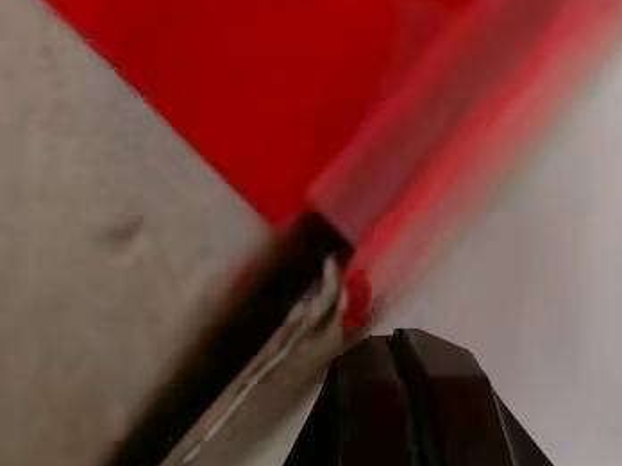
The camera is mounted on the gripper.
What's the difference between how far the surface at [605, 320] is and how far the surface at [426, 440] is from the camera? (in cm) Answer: 4.4 cm
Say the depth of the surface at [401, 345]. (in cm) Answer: 6.8 cm
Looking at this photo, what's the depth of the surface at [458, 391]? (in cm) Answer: 7.0 cm
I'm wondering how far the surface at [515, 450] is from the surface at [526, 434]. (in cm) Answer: 0.3 cm
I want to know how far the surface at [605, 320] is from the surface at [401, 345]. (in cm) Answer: 5.7 cm
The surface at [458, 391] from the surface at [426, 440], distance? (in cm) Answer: 0.7 cm
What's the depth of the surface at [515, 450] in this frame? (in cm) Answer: 6.7 cm
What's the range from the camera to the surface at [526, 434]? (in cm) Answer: 6.9 cm
